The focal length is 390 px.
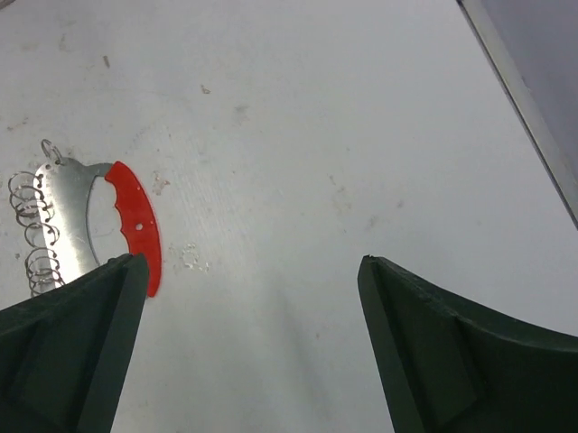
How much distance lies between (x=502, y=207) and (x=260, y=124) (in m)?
0.243

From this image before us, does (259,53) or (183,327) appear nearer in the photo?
(183,327)

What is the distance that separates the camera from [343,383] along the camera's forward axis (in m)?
0.331

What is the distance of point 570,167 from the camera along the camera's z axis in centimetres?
41.0

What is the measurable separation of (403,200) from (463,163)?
74mm

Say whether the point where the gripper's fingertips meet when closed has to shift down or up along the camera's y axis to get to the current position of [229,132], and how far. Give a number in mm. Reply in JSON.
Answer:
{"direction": "up", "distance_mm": 94}

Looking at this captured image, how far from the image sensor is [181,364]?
31.0cm

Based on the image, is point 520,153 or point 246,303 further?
point 520,153

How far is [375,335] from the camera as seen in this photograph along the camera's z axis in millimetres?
135

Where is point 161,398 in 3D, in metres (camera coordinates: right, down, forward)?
(-0.102, 0.144, 0.303)

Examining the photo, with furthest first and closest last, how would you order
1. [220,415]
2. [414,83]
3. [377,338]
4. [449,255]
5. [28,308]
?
[414,83], [449,255], [220,415], [377,338], [28,308]

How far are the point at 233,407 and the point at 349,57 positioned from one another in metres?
0.333

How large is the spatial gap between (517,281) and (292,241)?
215 millimetres

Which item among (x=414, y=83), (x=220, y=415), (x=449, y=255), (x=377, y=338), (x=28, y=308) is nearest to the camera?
(x=28, y=308)

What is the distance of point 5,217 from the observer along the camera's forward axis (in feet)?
0.996

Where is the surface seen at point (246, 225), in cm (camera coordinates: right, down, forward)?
(-3.8, 0.7, 33.9)

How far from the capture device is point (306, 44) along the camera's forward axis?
37.9cm

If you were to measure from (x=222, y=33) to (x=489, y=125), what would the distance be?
275 mm

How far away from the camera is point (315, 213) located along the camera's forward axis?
0.352m

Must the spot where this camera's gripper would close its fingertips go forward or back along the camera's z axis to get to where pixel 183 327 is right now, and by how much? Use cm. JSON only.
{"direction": "forward", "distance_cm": 16.7}

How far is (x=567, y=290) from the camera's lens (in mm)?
384

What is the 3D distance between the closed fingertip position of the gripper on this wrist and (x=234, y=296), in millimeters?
188

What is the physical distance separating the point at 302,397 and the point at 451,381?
0.266 meters

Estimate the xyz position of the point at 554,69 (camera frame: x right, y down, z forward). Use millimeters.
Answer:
(258, -143, 398)

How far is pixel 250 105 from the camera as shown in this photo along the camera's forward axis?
359 millimetres

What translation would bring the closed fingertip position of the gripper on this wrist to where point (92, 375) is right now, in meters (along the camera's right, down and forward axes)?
(-0.038, 0.024, -0.050)
